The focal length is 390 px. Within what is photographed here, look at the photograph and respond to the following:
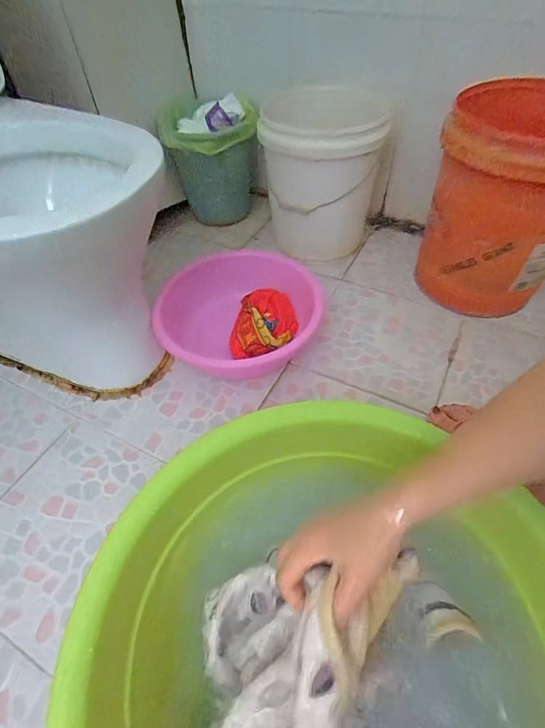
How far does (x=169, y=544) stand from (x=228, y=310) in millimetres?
586

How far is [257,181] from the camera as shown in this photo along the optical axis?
1098 mm

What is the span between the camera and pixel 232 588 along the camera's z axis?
40.3 centimetres

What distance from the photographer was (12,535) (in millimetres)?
588

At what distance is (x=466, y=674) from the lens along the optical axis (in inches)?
14.37

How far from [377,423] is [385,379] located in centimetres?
30.5

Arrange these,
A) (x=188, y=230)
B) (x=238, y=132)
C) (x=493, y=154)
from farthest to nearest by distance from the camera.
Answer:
(x=188, y=230) → (x=238, y=132) → (x=493, y=154)

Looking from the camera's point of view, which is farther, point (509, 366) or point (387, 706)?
point (509, 366)

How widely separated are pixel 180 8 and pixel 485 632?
1125mm

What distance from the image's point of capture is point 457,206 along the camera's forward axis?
2.451 ft

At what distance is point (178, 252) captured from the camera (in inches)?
42.15

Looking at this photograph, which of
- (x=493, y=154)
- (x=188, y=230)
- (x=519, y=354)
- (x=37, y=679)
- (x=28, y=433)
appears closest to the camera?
(x=37, y=679)

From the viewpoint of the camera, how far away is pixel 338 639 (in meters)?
0.304

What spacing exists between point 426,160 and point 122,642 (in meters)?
1.130

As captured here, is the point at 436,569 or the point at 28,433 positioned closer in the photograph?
the point at 436,569

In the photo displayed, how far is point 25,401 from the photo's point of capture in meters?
0.752

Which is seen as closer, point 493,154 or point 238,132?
point 493,154

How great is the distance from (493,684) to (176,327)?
0.811 m

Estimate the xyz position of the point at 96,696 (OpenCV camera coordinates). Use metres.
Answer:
(-0.157, 0.297, 0.346)

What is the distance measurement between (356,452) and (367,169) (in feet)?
2.160

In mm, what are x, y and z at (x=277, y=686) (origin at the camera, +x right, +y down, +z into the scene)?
(4, 274, 330)

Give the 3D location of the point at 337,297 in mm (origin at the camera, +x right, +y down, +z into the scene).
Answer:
(155, -158, 920)

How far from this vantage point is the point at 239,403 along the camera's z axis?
73.6 centimetres
